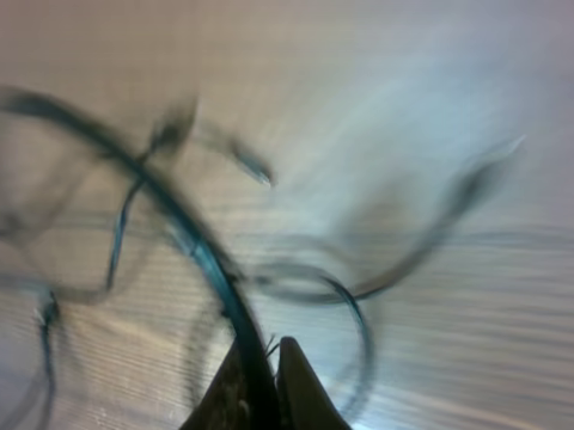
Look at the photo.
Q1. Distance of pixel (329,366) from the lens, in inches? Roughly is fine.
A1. 11

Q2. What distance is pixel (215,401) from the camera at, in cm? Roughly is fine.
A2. 6

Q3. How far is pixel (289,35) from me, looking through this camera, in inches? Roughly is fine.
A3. 10

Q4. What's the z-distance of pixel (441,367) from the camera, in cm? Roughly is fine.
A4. 26

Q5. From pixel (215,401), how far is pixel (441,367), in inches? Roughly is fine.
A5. 9

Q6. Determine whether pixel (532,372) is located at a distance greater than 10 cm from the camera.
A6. Yes

